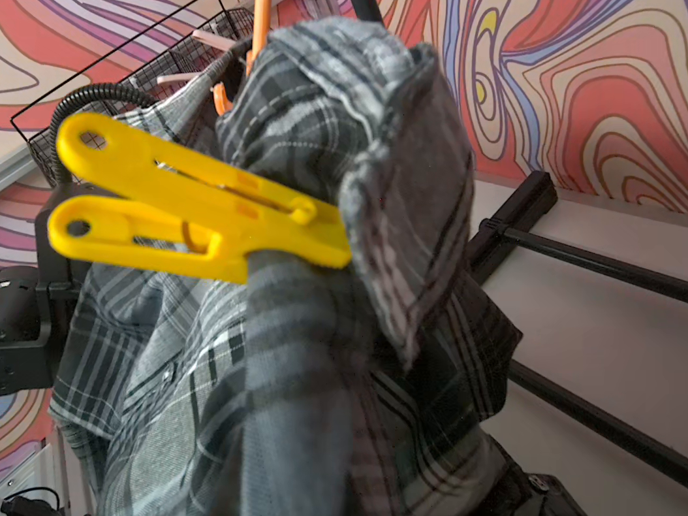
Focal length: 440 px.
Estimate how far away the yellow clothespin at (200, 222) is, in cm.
8.4
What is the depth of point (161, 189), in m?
0.08
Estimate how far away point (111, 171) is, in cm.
7.8
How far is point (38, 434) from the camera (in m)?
0.72
